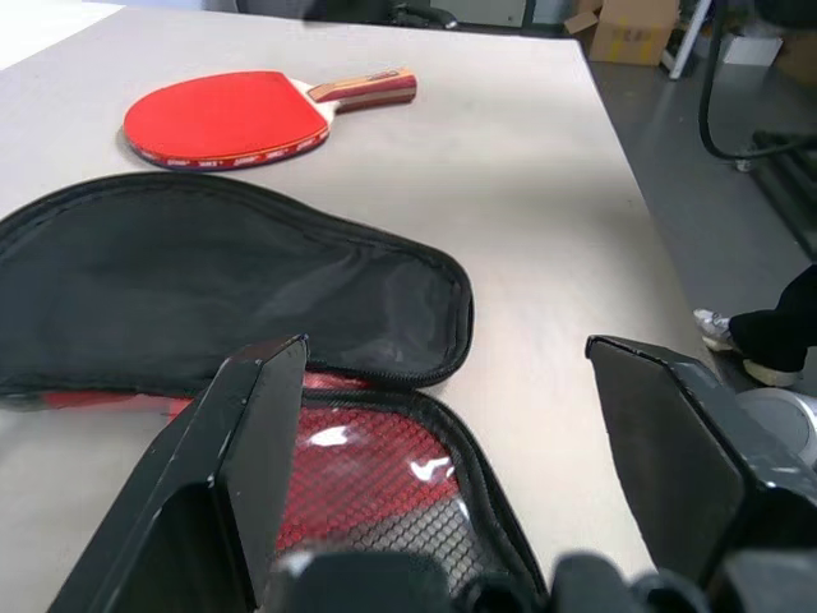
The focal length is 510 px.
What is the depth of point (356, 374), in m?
0.210
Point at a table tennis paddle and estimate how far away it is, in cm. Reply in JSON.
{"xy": [234, 120], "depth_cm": 43.1}
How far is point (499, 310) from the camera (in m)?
0.281
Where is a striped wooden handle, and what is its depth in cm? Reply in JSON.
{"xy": [392, 86], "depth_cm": 47.2}
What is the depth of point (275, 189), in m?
0.368
